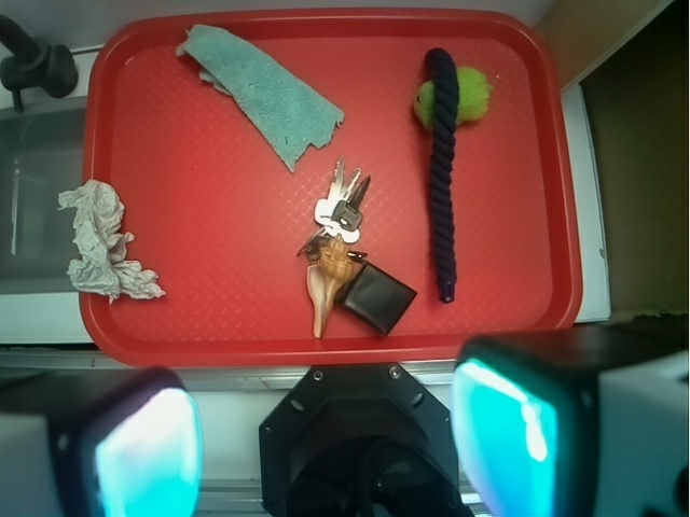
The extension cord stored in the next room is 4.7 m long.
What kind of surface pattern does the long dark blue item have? Twisted, rope-like spiral ridges
Find the depth of the point at column 33, row 163. 30.4cm
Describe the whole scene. A red tray holds a teal cloth, a bunch of keys with a carved-looking brown item and a dark square object, a dark blue rope-like item resting over something fuzzy and green, and a crumpled whitish piece of paper or tissue at the left edge. Black gripper parts with glowing cyan areas are visible along the bottom of the view. A grey basin and a dark fixture can be seen to the left of the tray.
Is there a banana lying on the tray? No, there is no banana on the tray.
Can you measure point column 644, row 176 to the point at column 33, row 163? 53.1cm
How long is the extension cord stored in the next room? The extension cord is 4.7 m long.
